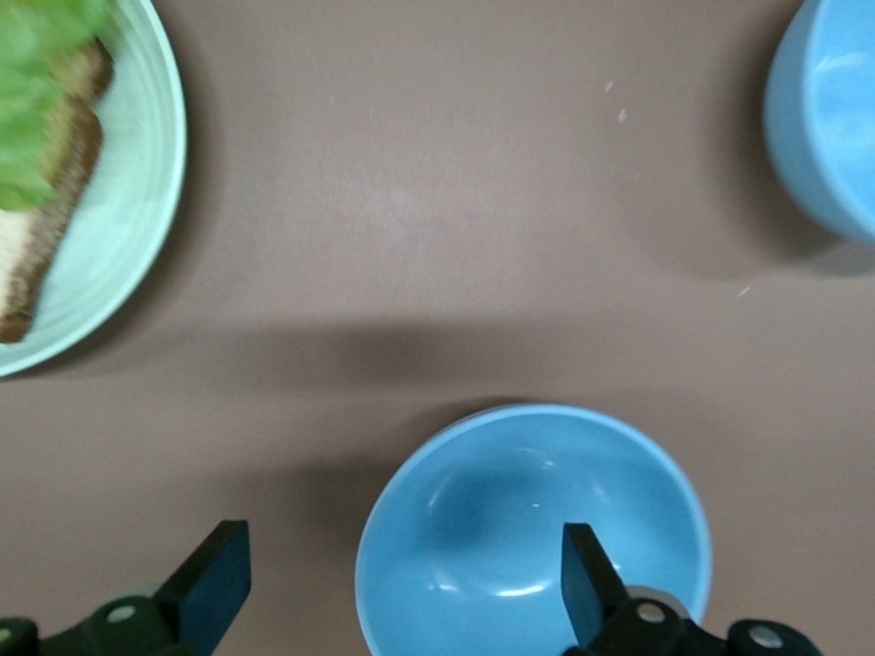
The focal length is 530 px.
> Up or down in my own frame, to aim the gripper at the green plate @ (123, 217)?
up
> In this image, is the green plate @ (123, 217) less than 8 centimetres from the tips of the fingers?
nope
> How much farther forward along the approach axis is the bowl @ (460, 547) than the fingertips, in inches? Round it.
3 inches
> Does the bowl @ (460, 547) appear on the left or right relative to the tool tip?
right
